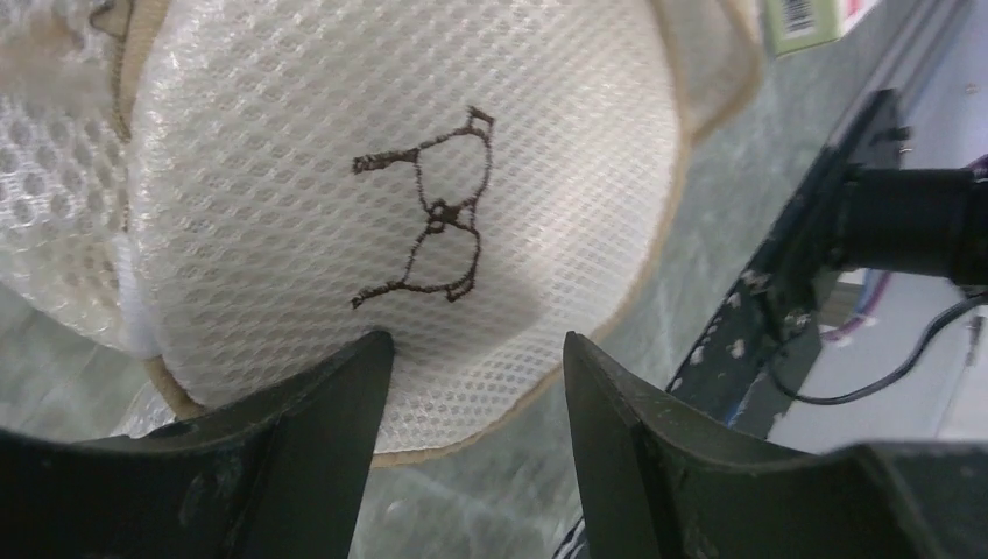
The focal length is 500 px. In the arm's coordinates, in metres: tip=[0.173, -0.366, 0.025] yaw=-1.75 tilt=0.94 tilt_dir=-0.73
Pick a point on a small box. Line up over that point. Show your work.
Small box: pixel (804, 32)
Where the gripper would land: (464, 338)
Error right in the picture ≈ 0.188 m
Error up in the picture ≈ 0.129 m
Picture right, in the arm's axes = (cos(yaw), sin(yaw)) = (cos(-1.75), sin(-1.75)) = (-0.178, -0.984)
Picture up, in the arm's axes = (-sin(yaw), cos(yaw)) = (0.984, -0.178)
Move = error right × picture right + error up × picture up = 0.188 × (-0.178, -0.984) + 0.129 × (0.984, -0.178) = (0.093, -0.208) m
Target = tip + move = (0.173, -0.366) + (0.093, -0.208) = (0.266, -0.574) m
Length of the move = √(0.093² + (-0.208)²) = 0.228 m
Lined up already (within 0.02 m)? 0.228 ≥ 0.02, so no
